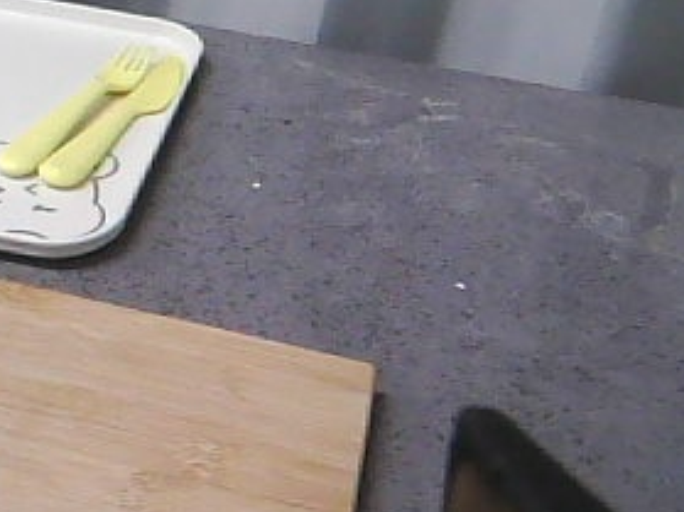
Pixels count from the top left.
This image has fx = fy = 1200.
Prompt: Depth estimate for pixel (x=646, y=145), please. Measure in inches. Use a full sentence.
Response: Pixel (x=646, y=145) has a depth from the camera of 28.0 inches.

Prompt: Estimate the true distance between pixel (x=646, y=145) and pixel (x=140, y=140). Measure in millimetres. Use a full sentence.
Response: Between pixel (x=646, y=145) and pixel (x=140, y=140), the distance is 292 millimetres.

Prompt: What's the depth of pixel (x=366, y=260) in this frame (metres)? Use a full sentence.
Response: From the viewpoint of this photo, pixel (x=366, y=260) is 0.563 metres away.

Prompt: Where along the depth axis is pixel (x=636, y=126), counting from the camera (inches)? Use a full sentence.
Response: Pixel (x=636, y=126) is at a depth of 28.8 inches.

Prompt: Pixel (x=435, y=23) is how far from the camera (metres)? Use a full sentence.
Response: In camera coordinates, pixel (x=435, y=23) has a depth of 0.799 metres.

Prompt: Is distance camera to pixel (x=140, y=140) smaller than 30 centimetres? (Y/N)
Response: N

